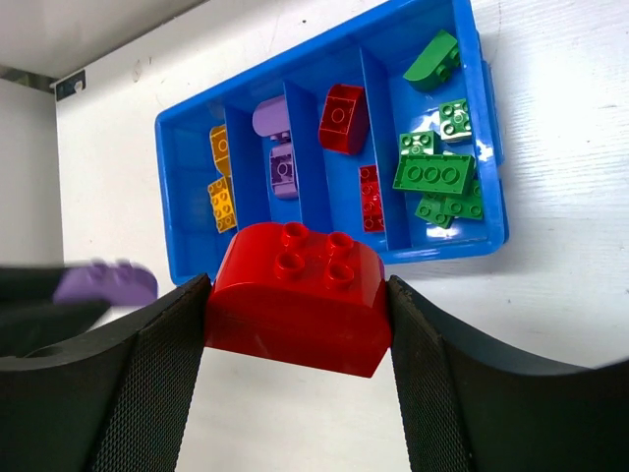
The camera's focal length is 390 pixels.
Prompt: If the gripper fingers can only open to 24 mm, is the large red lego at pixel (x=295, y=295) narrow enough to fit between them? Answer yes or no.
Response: No.

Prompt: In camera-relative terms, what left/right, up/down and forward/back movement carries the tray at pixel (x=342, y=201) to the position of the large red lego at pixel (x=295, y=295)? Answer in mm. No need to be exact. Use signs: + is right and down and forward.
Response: -35, 59, -285

